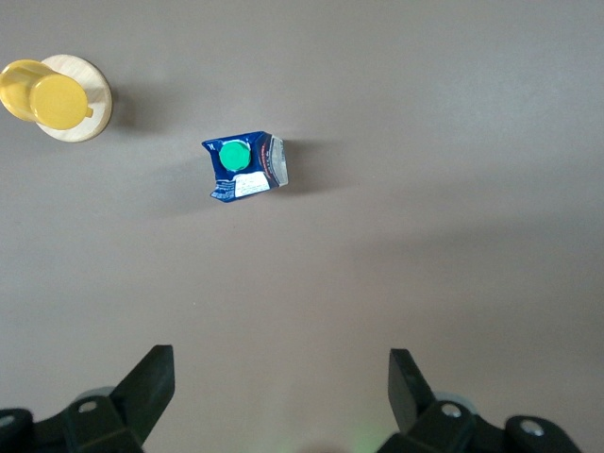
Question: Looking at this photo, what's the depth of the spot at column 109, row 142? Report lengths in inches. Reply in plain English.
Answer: From the lens, the spot at column 109, row 142 is about 23 in away.

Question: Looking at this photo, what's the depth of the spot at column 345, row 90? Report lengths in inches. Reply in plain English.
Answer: From the lens, the spot at column 345, row 90 is about 22 in away.

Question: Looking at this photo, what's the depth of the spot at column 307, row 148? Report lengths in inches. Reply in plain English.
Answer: From the lens, the spot at column 307, row 148 is about 23 in away.

